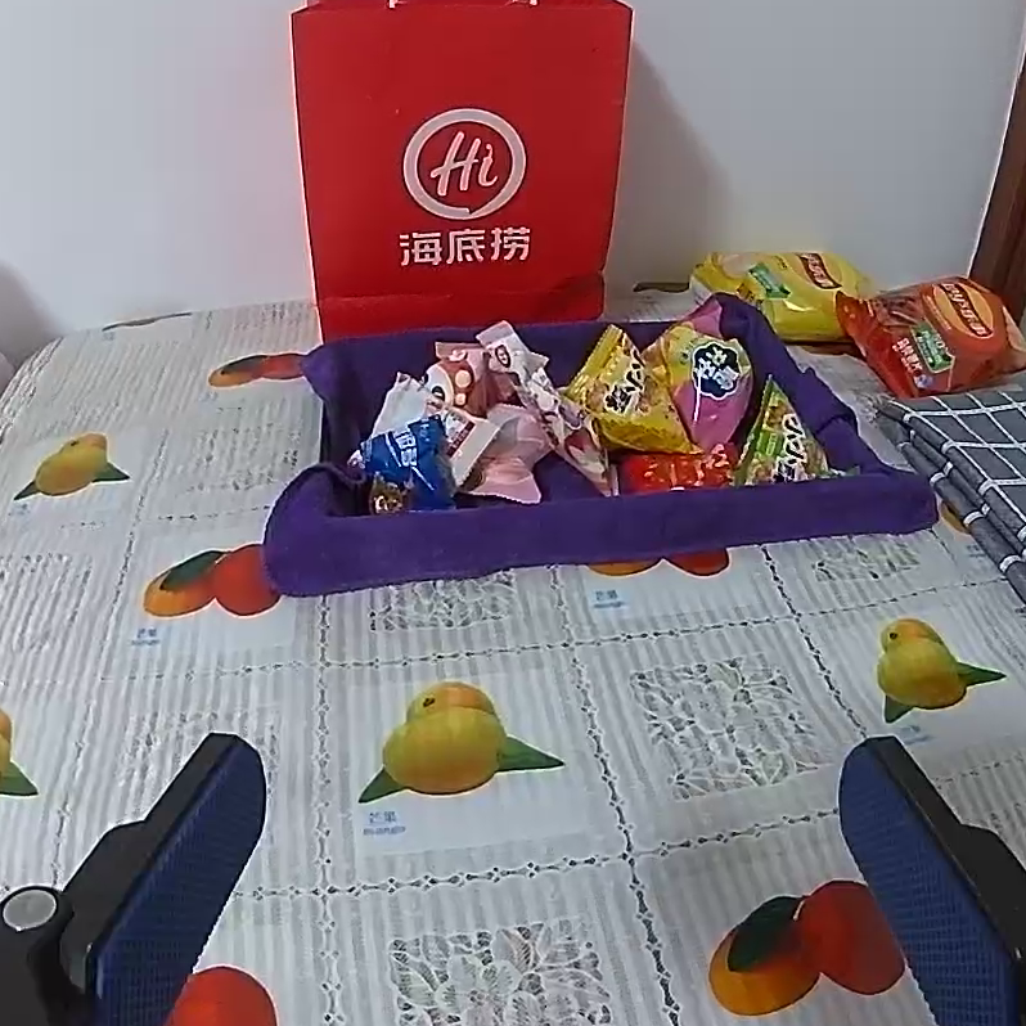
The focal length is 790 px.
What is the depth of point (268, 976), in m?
0.250
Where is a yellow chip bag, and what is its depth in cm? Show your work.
Pixel: (619, 394)
Endpoints: (589, 358), (671, 451)
Size in pixels = sqrt((671 - 589)^2 + (451 - 358)^2) = 124 px
True size ≈ 7.5 cm
Distance from the camera = focal length * true size / size in pixels = 790 * 7.5 / 124 = 47.8 cm
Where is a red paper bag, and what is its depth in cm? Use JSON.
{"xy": [462, 120], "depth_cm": 47.9}
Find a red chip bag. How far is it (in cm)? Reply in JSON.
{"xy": [948, 334], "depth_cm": 58.5}
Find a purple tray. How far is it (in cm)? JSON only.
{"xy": [325, 544], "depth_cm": 39.3}
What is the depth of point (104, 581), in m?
0.401
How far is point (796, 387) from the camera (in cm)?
51.9
